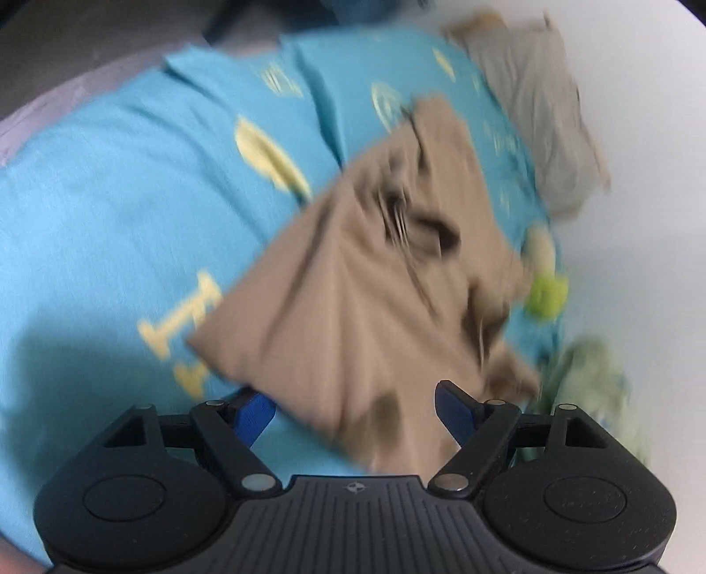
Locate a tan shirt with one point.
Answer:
(353, 282)

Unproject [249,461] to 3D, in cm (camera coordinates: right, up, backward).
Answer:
(-2.5, -3.6, -6.7)

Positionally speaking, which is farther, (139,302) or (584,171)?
(584,171)

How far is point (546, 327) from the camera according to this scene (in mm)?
712

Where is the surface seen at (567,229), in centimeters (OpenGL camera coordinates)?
(94.3, 34.5, -123.5)

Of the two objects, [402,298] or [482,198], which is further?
[482,198]

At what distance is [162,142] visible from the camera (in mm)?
136

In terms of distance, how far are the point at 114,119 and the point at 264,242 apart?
12.1 centimetres

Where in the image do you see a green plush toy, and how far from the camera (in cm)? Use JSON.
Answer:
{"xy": [547, 291], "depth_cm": 57.1}

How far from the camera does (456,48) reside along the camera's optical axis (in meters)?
0.606

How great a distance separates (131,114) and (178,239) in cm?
8.9

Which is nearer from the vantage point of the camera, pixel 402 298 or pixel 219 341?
pixel 219 341

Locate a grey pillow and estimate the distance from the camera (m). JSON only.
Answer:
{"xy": [538, 110], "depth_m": 0.784}

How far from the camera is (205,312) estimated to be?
0.141 metres

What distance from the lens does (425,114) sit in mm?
305

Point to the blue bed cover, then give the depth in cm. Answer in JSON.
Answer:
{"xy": [110, 212], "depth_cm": 11.5}

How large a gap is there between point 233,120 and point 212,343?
133 millimetres

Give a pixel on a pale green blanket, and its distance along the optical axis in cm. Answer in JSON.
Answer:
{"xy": [591, 375], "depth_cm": 48.6}

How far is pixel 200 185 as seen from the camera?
147 mm

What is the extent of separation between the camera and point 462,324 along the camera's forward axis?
24.9 cm

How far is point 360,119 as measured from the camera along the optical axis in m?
0.270

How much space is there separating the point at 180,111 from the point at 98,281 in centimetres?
11.2
